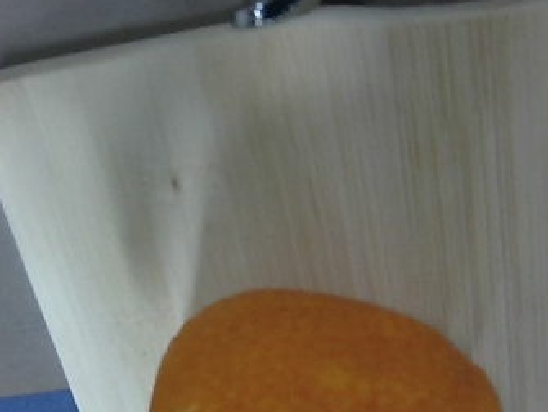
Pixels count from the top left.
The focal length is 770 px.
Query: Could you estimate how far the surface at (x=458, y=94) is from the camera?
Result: 15.4 cm
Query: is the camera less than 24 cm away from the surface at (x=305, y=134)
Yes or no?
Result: Yes
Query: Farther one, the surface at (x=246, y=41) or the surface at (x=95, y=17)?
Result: The surface at (x=95, y=17)
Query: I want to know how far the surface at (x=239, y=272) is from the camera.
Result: 17.7 cm
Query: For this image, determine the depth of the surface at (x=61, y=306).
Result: 18.7 cm
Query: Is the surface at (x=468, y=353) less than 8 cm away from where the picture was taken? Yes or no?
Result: No
